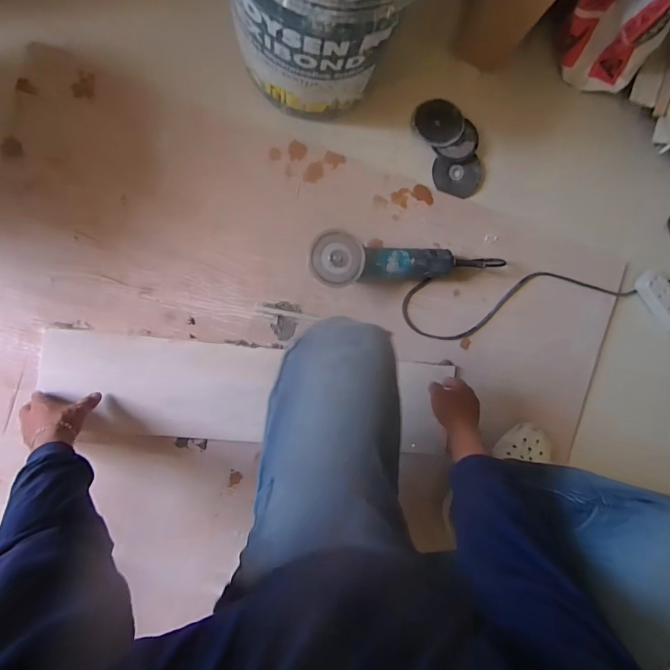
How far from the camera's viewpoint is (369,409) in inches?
16.77

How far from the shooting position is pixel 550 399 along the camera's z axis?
85.7 centimetres

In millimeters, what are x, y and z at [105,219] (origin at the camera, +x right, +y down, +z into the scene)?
(-418, -210, 714)

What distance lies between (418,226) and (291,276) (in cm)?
27.4

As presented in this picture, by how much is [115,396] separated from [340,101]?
26.22 inches

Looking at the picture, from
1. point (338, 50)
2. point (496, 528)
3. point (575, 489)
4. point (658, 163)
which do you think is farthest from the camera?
point (658, 163)

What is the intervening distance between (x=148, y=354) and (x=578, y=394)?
0.898m

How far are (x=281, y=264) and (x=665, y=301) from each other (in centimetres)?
85.1

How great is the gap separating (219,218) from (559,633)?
29.04 inches

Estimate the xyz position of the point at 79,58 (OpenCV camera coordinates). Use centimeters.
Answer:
(-45.8, -49.6, 71.2)

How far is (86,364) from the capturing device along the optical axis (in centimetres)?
70.9

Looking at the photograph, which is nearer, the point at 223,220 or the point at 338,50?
the point at 338,50

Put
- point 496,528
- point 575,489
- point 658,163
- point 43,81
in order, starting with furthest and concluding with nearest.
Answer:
1. point 658,163
2. point 43,81
3. point 575,489
4. point 496,528

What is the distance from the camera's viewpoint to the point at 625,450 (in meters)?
0.934

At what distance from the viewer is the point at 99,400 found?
2.275 ft

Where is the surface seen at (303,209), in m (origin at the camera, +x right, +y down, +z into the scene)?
(-0.061, -0.242, 0.762)

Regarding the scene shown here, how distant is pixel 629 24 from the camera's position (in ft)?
2.231

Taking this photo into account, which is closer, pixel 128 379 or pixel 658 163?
pixel 128 379

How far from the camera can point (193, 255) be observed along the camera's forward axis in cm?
73.7

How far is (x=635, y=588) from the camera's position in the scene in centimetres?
38.0

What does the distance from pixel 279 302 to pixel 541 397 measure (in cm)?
60.2

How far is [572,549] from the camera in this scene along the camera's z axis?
42.1 centimetres

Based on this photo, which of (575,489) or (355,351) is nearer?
(355,351)
